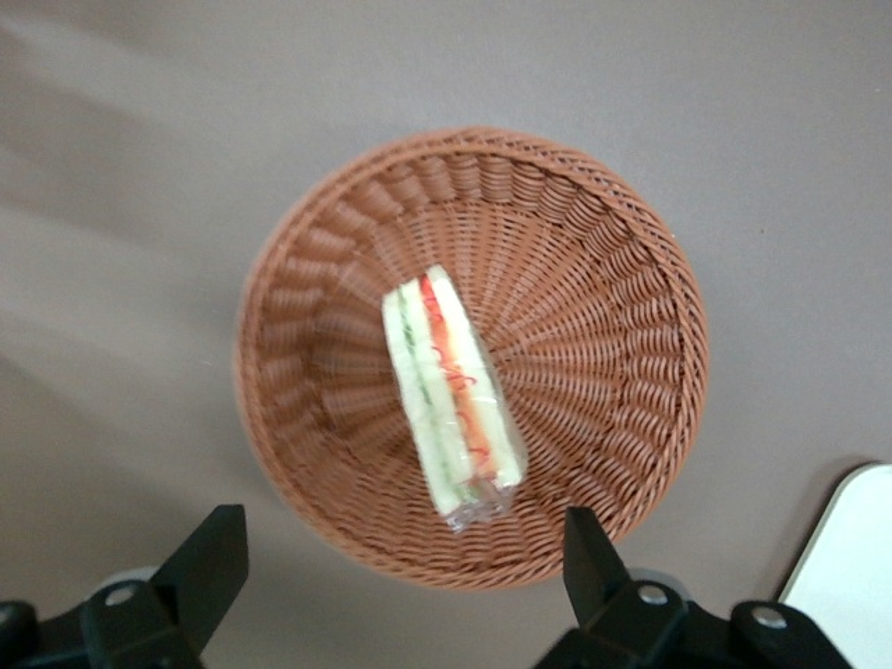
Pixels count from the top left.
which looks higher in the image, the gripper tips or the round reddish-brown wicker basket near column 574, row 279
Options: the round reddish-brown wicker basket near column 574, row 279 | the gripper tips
the round reddish-brown wicker basket near column 574, row 279
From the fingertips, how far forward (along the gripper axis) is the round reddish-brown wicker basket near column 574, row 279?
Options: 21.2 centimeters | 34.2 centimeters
21.2 centimeters
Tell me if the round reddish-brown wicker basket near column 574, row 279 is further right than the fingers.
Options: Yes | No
Yes
